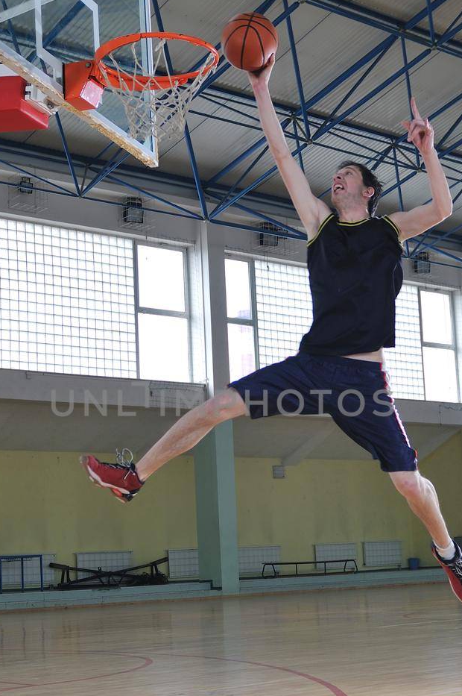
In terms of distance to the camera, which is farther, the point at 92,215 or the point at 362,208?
the point at 92,215

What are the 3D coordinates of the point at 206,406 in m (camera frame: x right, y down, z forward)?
(-0.11, 0.26, 4.56)

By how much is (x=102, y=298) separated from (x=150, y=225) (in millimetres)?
1956

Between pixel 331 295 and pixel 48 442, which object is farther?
pixel 48 442

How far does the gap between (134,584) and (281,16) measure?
11238 millimetres

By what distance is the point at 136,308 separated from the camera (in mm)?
20778

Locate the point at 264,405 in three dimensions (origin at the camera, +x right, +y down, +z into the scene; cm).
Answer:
(15, 25, 455)

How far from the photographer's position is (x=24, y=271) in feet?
62.9

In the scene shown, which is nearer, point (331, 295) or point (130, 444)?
point (331, 295)

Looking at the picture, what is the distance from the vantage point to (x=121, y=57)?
8.55m

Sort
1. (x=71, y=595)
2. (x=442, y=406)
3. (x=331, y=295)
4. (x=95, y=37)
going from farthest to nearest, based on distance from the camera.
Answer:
(x=442, y=406)
(x=71, y=595)
(x=95, y=37)
(x=331, y=295)

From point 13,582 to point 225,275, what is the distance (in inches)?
300

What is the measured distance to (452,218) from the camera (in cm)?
2553

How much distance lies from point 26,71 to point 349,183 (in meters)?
3.38

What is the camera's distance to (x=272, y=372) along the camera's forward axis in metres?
4.65

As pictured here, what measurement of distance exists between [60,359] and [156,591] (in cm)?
485

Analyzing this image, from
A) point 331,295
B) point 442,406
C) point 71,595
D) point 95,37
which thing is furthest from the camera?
point 442,406

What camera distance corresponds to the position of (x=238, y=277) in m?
22.4

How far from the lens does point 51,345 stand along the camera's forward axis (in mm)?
19412

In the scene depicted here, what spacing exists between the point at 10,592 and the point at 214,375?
230 inches

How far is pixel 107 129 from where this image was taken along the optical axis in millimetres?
8295

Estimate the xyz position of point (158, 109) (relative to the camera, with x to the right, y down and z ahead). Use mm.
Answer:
(-630, -2059, 9106)

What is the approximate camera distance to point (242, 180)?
22.1 meters
